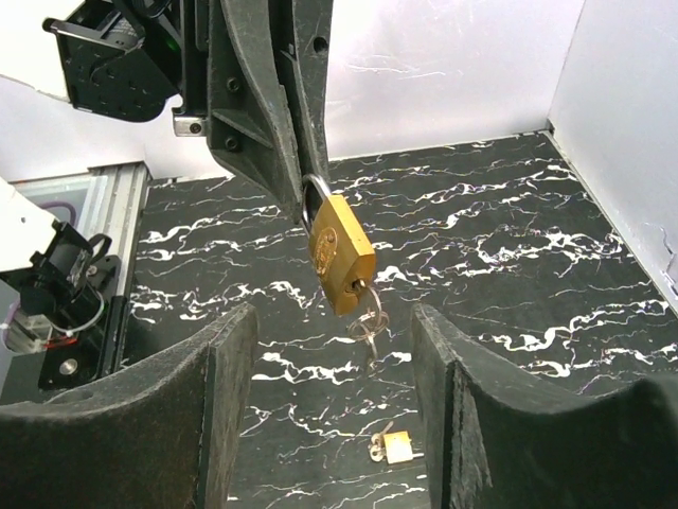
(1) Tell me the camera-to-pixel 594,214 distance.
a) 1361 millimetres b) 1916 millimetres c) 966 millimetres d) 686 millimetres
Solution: d
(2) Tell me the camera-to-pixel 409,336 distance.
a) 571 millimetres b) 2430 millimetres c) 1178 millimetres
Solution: a
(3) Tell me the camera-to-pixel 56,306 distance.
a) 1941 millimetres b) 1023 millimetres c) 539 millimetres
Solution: c
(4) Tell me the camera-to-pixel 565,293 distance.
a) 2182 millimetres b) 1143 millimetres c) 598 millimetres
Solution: c
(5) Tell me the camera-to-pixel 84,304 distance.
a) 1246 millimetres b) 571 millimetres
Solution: b
